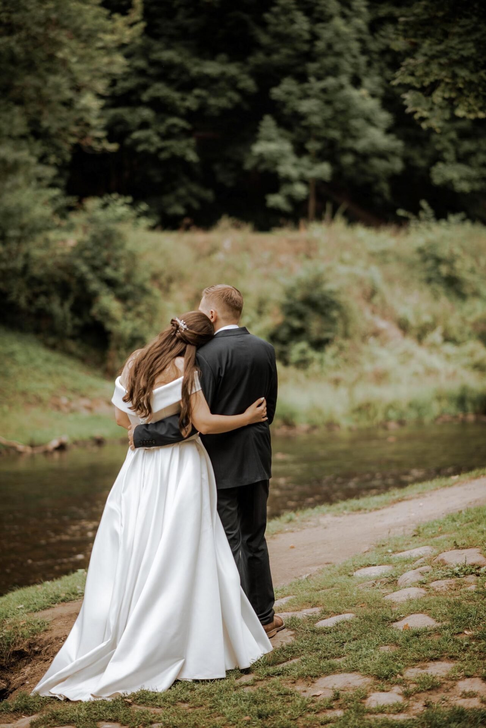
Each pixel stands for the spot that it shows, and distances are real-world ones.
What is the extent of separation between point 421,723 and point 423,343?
2185 centimetres

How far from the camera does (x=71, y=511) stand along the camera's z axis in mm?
10562

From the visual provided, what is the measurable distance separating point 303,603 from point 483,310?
21568 millimetres

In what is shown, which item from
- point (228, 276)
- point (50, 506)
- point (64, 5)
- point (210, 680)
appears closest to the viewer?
point (210, 680)

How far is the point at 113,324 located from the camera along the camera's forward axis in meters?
21.2

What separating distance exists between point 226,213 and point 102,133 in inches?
550

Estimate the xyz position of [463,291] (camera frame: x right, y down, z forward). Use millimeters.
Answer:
(8369, -2746, 27609)

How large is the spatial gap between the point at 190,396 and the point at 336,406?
50.9 ft

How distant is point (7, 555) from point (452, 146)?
31748 mm

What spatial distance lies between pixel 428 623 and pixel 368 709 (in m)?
1.11

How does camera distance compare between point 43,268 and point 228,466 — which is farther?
point 43,268

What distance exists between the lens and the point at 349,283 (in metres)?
24.9

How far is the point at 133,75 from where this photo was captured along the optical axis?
31.0m

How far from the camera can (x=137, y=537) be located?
14.6 feet

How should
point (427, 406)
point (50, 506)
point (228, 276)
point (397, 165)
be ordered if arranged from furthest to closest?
1. point (397, 165)
2. point (228, 276)
3. point (427, 406)
4. point (50, 506)

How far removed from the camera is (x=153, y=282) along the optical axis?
23094 mm

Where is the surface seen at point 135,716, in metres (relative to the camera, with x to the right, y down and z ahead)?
(-0.57, 1.88, 3.86)

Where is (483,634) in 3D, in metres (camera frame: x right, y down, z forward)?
(1.42, 1.59, 4.29)

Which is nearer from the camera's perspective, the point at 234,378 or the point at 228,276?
the point at 234,378

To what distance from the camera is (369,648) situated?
434cm

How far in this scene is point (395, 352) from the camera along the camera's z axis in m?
23.2

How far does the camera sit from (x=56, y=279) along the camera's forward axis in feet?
70.0

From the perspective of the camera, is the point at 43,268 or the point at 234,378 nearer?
the point at 234,378
